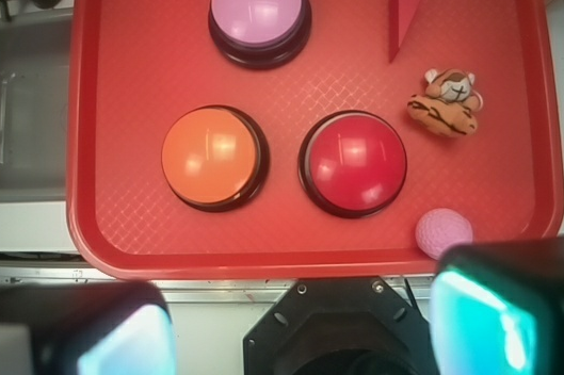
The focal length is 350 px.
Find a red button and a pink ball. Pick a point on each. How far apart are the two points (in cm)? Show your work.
Red button: at (353, 162), depth ≈ 26.4 cm
Pink ball: at (444, 230), depth ≈ 27.2 cm
Gap in the image plane ≈ 8.9 cm
Depth gap = 27.2 - 26.4 = 0.8 cm
Distance = √(gap in the image plane² + depth gap²) = √(8.9² + 0.8²) = 8.9 cm
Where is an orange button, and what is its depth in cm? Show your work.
Position in the image: (212, 156)
Edges: (161, 158), (268, 158)
Size in pixels = 268 - 161 = 107 px
Physical size ≈ 8.1 cm
Depth = focal length × physical size / size in pixels = 350 × 8.1 / 107 = 26.5 cm
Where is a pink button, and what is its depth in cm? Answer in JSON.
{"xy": [258, 7], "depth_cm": 27.4}
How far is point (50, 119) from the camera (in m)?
0.30
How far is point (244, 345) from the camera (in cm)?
26.3
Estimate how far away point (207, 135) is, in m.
0.26
